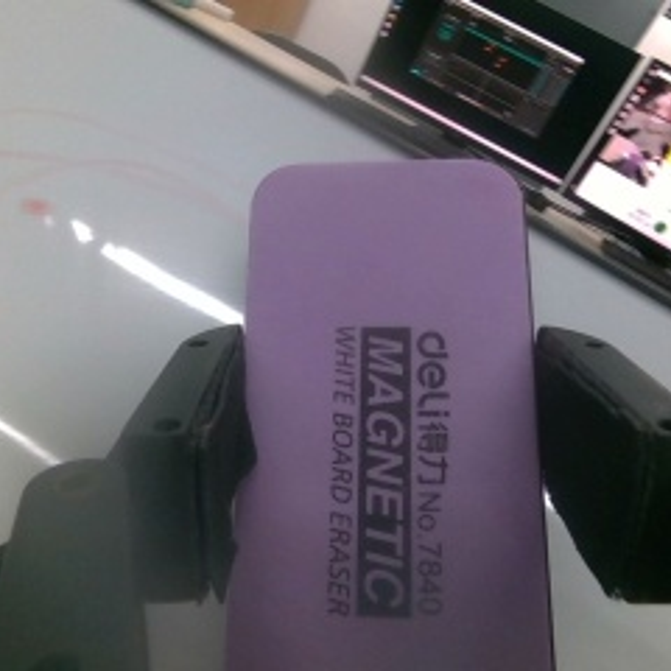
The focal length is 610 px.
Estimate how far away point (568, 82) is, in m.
1.407
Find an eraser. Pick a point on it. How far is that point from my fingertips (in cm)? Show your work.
Where the fingertips would meet: at (382, 381), depth ≈ 11.2 cm
Eraser: at (390, 580), depth ≈ 8.8 cm
Forward = object depth − fingertip depth = 8.8 − 11.2 = -2.4 cm
Right of the fingertips ≈ -0.1 cm
Down from the fingertips ≈ 2.7 cm
Distance = √(forward² + right² + down²) = √((-2.4)² + (-0.1)² + 2.7²) = 3.6 cm
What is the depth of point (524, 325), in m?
0.095
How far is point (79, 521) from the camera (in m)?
0.060
